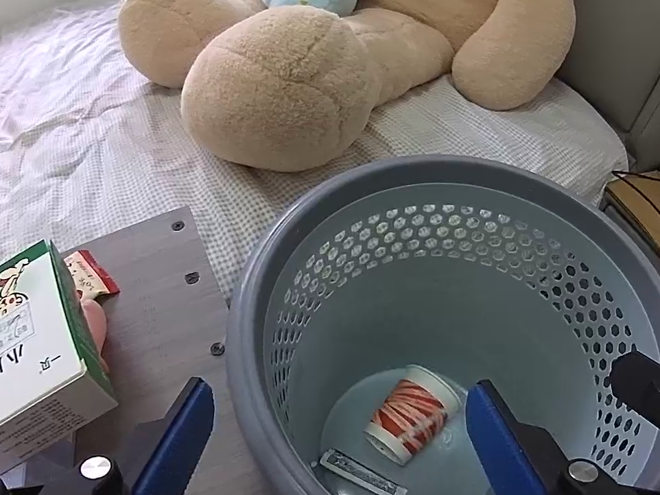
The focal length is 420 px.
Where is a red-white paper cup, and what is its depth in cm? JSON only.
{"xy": [422, 403], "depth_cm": 38.5}
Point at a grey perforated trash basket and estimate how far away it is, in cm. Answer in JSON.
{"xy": [471, 270], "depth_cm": 33.9}
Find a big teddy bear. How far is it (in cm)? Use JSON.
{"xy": [471, 1], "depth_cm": 57.4}
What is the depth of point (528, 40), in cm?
53.2
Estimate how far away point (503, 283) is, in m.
0.334
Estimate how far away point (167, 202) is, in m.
0.418
